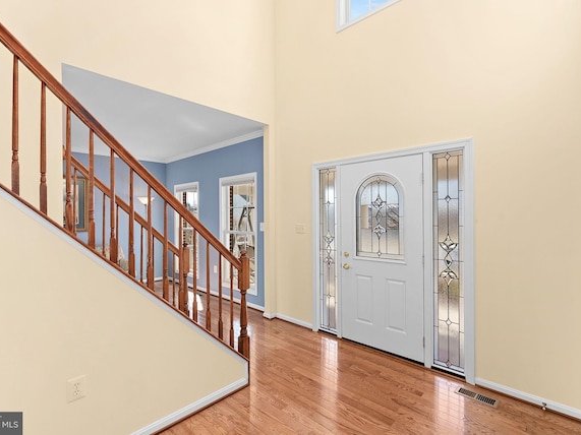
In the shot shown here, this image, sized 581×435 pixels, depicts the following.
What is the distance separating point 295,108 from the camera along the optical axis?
3.85 m

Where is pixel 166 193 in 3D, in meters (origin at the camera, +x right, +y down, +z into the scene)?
(-0.83, -0.16, 2.03)

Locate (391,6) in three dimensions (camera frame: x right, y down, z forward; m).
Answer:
(0.98, -2.06, 3.06)

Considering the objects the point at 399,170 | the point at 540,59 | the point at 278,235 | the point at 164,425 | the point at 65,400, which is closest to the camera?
the point at 65,400

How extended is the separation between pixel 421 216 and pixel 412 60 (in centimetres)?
147

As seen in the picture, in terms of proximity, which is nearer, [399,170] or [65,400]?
[65,400]

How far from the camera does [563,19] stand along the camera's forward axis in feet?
7.29

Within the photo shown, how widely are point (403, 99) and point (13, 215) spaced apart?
3.07 m

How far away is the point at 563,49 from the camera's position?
223 centimetres

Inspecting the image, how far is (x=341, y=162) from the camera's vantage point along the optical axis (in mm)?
3425

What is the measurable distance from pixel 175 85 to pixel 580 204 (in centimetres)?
340

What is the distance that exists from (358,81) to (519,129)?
1.56 metres

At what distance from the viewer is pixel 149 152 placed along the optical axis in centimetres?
561

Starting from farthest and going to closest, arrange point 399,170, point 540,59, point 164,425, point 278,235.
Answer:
point 278,235 → point 399,170 → point 540,59 → point 164,425

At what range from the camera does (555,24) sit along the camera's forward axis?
2251 mm

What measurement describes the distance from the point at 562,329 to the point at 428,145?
168 cm

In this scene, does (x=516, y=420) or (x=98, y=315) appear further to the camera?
(x=516, y=420)

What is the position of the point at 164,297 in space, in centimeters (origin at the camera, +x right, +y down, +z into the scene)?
(-87, 55, 209)

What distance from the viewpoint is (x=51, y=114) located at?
223cm

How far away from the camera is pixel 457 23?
268cm

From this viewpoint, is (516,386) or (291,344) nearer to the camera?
(516,386)

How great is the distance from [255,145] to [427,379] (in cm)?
343

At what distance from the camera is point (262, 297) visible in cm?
445
